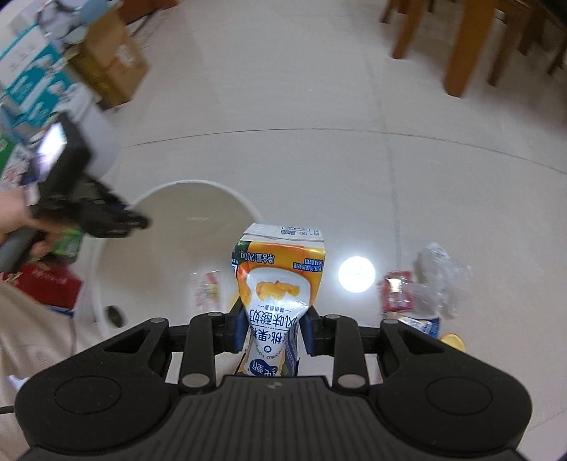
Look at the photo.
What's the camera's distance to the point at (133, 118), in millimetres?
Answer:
760 mm
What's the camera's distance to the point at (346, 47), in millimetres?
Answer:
701 mm
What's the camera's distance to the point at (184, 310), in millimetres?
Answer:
483 mm
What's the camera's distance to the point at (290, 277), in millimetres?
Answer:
111 mm
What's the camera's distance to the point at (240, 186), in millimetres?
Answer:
602 mm
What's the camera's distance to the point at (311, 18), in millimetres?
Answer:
791 mm
